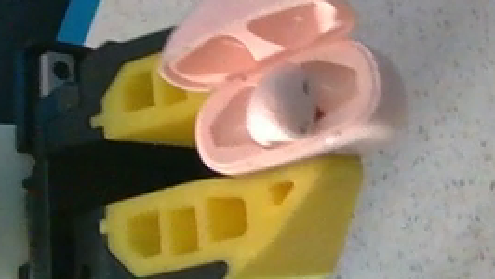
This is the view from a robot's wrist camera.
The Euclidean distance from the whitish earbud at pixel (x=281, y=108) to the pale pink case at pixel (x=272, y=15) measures 2 cm.
